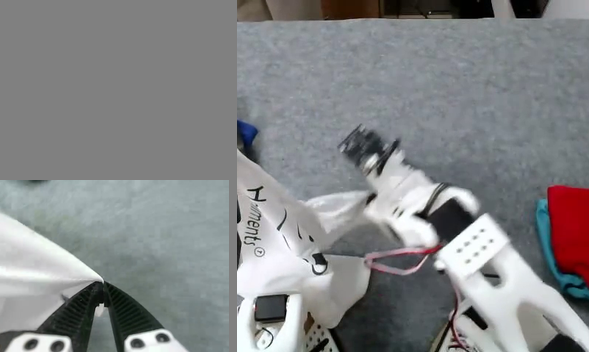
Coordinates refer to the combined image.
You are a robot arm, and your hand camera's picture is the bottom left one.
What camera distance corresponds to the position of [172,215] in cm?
24.5

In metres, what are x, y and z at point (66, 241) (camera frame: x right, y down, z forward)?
(-0.067, -0.032, 0.237)

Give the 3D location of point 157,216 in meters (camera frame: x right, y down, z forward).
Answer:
(0.067, -0.071, 0.244)

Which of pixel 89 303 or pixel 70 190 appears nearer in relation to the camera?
pixel 89 303

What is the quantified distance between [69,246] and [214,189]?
239mm

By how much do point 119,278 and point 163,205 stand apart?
0.129 meters

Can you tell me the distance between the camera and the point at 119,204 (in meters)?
0.245

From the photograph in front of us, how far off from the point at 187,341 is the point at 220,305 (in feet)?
0.227

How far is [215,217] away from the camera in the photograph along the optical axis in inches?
9.66

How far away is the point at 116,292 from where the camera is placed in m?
0.119

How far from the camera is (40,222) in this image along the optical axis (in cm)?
24.1

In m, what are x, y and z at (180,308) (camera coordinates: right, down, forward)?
(0.094, 0.062, 0.226)

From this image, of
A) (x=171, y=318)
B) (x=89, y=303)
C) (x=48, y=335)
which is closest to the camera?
(x=48, y=335)

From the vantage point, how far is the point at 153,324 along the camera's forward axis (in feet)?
0.287

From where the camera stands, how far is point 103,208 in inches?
9.60

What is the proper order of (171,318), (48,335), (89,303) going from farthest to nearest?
1. (171,318)
2. (89,303)
3. (48,335)

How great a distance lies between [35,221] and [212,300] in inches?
11.03

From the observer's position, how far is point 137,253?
9.26 inches

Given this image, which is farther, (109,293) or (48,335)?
(109,293)

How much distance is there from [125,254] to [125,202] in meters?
0.079

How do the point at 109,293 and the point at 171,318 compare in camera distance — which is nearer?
the point at 109,293

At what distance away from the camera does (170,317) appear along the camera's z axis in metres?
0.224

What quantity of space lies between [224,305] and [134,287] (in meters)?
0.129
